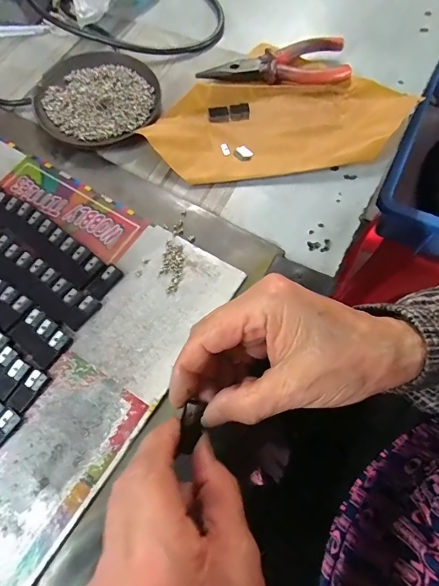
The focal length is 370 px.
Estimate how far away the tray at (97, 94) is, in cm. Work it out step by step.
Edges: (32, 100), (161, 100)
Real size across the view ≈ 12.2 cm
Apparent size = 161 - 32 = 129 px
Distance from the camera = focal length × real size / apparent size = 370 × 12.2 / 129 = 35.0 cm
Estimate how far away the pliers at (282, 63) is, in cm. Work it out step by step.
Edges: (195, 74), (351, 74)
Real size across the view ≈ 15.2 cm
Apparent size = 351 - 195 = 156 px
Distance from the camera = focal length × real size / apparent size = 370 × 15.2 / 156 = 36.1 cm
